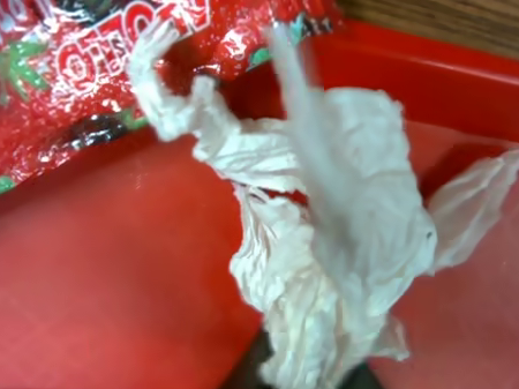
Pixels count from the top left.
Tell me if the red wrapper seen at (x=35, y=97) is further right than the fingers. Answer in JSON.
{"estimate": false}
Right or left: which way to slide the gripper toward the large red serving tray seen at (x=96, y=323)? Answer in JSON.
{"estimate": "left"}
